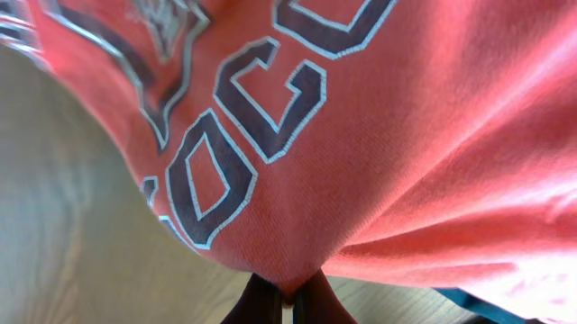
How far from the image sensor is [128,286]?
1.176ft

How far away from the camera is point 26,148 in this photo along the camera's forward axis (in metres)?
0.261

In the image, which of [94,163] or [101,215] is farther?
[101,215]

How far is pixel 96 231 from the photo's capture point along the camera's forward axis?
0.310m

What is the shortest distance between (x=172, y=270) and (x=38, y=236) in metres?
0.165

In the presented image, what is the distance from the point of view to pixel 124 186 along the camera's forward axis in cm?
26.6

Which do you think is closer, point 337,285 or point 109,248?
point 337,285

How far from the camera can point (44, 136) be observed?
9.81 inches

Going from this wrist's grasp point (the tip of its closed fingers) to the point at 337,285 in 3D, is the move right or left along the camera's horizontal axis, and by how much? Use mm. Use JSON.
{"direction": "right", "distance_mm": 51}

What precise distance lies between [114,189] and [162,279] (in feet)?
0.428

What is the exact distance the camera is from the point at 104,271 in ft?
1.150

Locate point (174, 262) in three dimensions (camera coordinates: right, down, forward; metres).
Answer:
(-0.120, 0.110, 0.314)

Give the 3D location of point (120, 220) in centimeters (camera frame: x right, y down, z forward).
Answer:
(-16.7, 6.1, 29.3)

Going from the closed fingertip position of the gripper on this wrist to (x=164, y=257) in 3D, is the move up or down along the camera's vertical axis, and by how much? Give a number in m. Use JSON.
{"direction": "down", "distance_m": 0.070}

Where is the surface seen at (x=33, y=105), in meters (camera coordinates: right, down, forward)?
(-0.203, -0.044, 0.233)

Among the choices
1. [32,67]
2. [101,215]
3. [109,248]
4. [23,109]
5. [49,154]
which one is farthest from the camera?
[109,248]

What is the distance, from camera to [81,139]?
24.4cm

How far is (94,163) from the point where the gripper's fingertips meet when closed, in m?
0.236

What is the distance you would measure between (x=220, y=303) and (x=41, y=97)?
0.892 ft

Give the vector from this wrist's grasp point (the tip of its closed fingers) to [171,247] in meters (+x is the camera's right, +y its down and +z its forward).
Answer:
(-0.118, 0.056, 0.206)

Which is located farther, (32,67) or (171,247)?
(171,247)

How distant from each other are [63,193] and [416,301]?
36.0cm

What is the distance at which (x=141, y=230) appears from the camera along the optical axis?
0.968ft

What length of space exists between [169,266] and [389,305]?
23.5 cm

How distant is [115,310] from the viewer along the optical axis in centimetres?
39.8

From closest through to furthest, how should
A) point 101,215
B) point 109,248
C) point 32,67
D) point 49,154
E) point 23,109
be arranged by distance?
point 32,67, point 23,109, point 49,154, point 101,215, point 109,248

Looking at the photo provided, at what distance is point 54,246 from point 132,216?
0.456 ft
